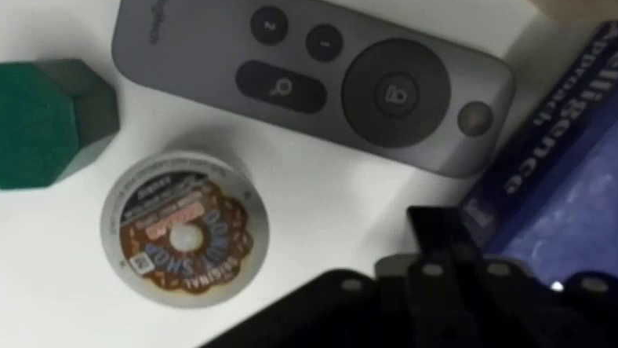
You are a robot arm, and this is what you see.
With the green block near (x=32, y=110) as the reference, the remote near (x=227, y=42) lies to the right in the picture.
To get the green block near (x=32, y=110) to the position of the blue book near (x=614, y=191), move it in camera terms 17.5 centimetres to the right, 2.4 centimetres down and 1.3 centimetres forward.
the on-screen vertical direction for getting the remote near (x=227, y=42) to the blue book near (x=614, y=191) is down
